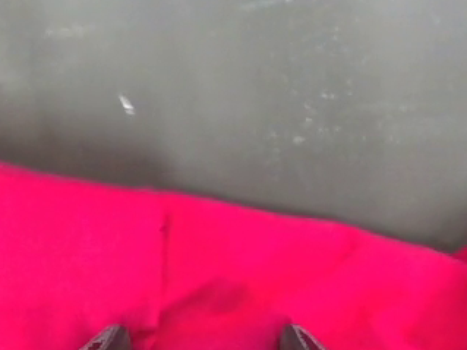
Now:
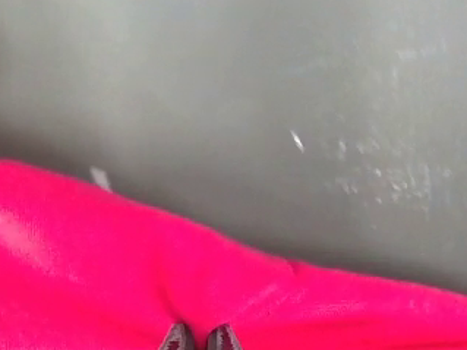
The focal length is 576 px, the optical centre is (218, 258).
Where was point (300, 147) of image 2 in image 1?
[127, 107]
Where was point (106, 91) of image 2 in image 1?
out of view
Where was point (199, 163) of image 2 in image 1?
[12, 126]
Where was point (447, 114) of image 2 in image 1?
[292, 69]
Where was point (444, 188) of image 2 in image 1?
[293, 151]
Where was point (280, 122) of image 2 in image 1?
[101, 78]
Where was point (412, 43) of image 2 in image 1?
out of view
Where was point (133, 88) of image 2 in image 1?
out of view
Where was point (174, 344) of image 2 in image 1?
on the gripper
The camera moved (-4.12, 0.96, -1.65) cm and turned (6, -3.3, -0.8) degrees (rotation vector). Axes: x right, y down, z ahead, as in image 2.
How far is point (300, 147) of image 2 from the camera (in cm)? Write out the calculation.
Match in image 1: (127, 107)
Lens distortion: small
Without the rotation = (127, 107) rotated by (-6, 3.3, 0.8) degrees = (164, 170)
Shift in x = 164 - 300 = -136 px
Pixels from centre = 164 - 218 = -54 px
Depth = (focal length · move right - pixels from centre · move ahead) / shift = (576 · (-4.12) - (-54) · (-1.65)) / (-136) = (-2373.12 - 89.1) / (-136) = -2462.22 / (-136) = 18.1 cm
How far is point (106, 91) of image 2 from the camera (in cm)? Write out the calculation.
Match in image 1: out of view, so can't triangulate
Estimated depth ≈ 17.2 cm
